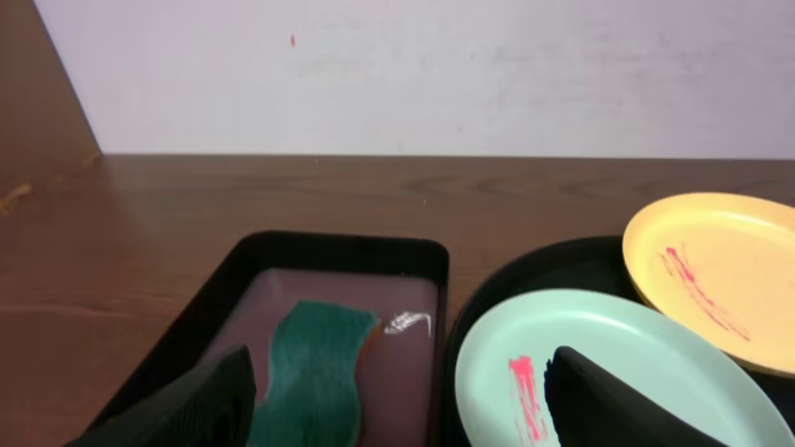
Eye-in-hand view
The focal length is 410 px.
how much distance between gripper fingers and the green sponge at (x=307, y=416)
15.9 cm.

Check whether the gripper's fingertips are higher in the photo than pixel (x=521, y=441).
Yes.

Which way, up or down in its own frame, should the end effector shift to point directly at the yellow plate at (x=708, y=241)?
Down.

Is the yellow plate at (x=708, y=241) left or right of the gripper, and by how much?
27.7 cm to the right.

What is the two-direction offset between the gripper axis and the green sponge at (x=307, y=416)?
5.1 cm to the left; 12.5 cm down.

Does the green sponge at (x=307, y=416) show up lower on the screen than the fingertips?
Yes.

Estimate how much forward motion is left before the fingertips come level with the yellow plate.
24.4 cm.

